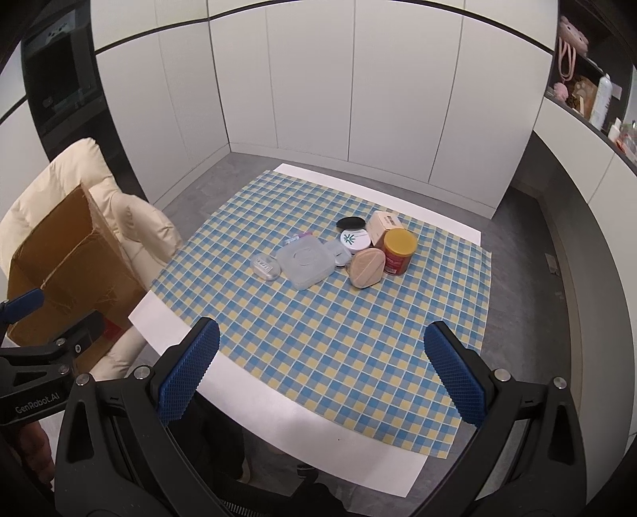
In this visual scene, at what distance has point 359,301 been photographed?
1.255ft

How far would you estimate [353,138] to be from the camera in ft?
4.00

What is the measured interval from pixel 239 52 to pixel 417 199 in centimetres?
134.1

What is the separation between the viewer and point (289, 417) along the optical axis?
0.27 metres

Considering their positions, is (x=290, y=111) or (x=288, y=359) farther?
(x=290, y=111)

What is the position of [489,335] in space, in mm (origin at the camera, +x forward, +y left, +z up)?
(765, -680, -340)

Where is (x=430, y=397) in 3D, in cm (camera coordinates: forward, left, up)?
(27.6, -15.8, -20.9)

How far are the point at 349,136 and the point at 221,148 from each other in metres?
0.92

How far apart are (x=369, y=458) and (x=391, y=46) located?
4.282 feet

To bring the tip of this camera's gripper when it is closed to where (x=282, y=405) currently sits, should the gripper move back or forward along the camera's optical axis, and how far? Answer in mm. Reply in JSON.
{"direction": "forward", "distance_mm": 151}

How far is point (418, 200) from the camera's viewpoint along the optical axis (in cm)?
125.7

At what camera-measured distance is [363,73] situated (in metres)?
0.92

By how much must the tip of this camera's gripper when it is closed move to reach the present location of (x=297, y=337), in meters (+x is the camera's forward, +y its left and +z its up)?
(0.215, 0.034, -0.091)

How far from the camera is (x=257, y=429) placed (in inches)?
10.08

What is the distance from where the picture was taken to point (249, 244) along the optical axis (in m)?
0.46

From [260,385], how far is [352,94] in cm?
122.7

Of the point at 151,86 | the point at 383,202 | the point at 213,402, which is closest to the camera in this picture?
the point at 213,402

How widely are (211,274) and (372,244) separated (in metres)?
0.30

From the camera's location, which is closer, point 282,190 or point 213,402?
point 213,402

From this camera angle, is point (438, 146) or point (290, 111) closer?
point (438, 146)

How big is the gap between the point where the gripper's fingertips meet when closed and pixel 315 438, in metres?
0.24

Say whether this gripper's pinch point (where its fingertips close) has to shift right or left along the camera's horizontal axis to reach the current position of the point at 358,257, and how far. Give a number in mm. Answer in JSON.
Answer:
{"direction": "right", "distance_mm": 58}

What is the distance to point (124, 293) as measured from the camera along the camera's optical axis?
34.7 cm

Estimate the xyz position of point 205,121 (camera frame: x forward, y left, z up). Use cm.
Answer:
(129.2, 73.5, 83.6)

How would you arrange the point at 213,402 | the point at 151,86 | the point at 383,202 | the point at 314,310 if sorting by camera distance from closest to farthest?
the point at 213,402 < the point at 314,310 < the point at 383,202 < the point at 151,86

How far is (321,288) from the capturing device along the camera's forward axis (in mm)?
400

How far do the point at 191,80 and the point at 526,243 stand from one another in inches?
85.84
